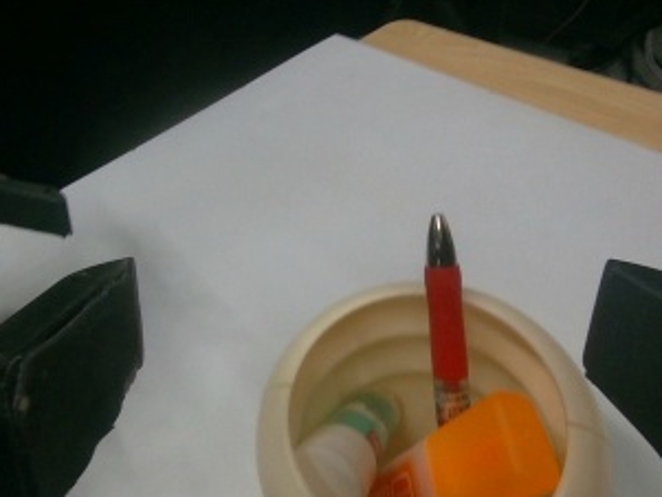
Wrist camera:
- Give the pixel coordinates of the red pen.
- (443, 319)
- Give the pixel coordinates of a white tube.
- (339, 456)
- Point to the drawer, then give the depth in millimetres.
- drawer not found
